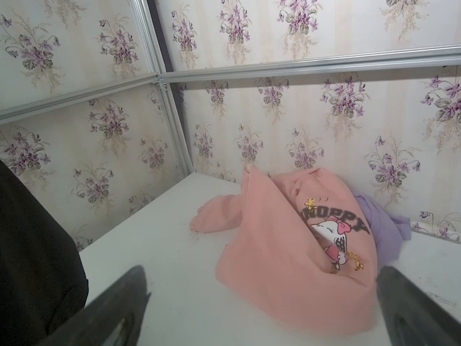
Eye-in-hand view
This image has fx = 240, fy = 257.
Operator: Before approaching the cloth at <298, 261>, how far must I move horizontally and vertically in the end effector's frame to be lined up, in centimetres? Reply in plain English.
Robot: It's 7.4 cm right and 28.3 cm down.
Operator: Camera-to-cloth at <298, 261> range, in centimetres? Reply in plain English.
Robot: 42.7 cm or so.
